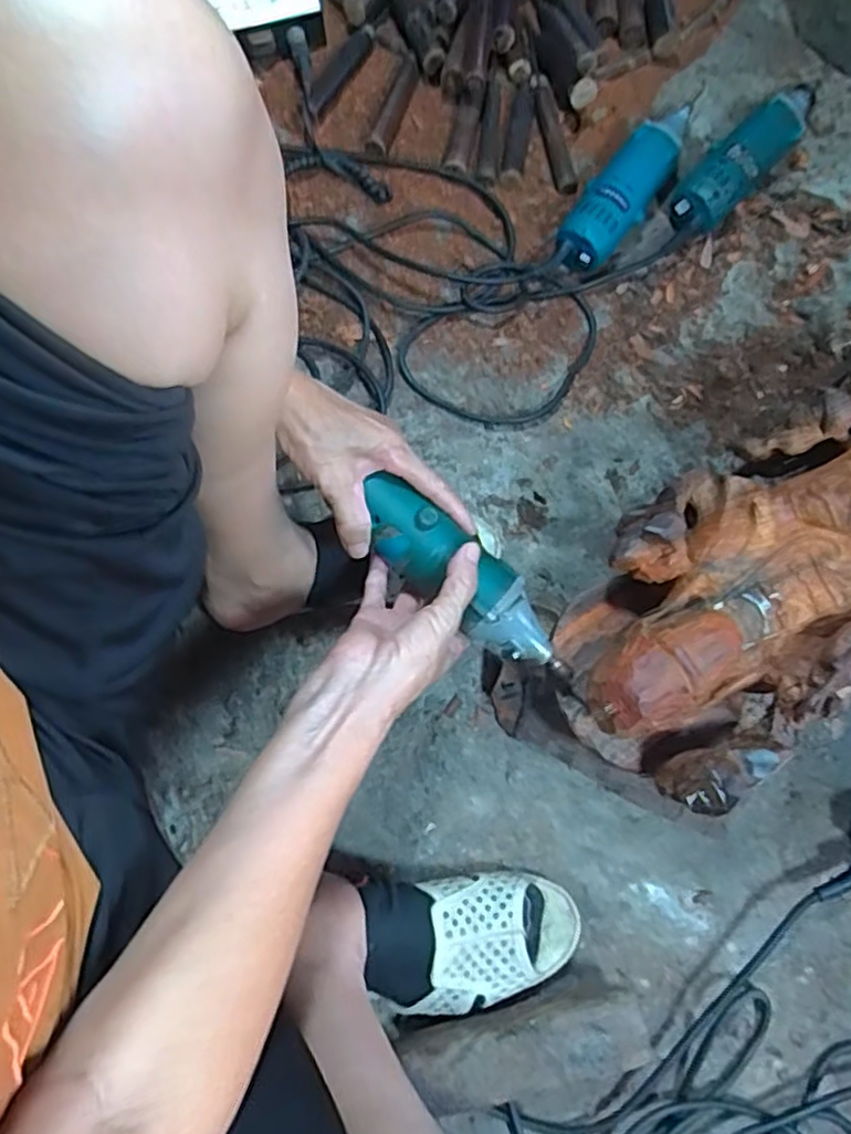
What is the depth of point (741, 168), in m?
0.678
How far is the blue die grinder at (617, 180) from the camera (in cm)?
68.8
